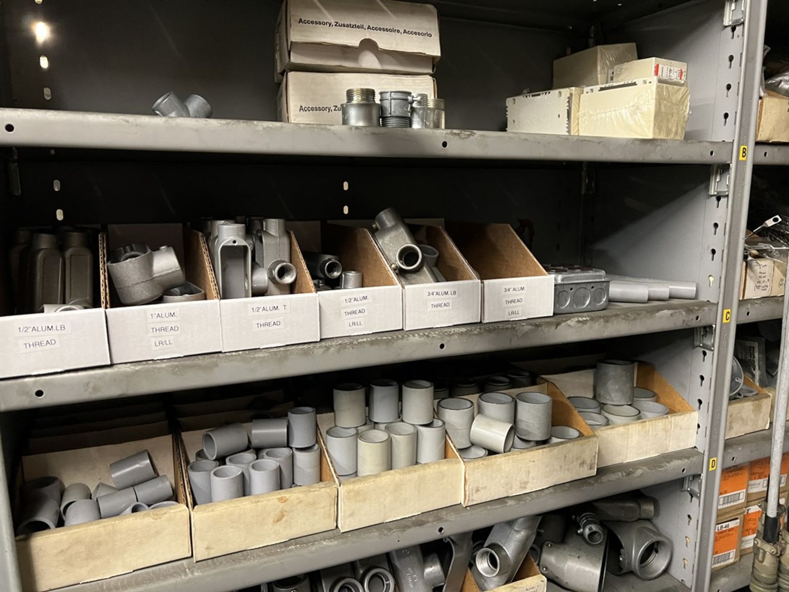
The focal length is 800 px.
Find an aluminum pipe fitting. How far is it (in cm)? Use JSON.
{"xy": [144, 273], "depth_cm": 81.2}
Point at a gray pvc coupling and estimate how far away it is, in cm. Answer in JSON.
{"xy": [533, 416], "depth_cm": 97.8}
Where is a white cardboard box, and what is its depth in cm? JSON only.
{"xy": [333, 89], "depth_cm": 91.9}
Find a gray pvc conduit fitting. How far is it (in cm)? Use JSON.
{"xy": [637, 549], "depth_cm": 113.1}
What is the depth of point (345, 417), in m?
0.965
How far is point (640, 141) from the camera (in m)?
0.953
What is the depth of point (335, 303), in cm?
86.3
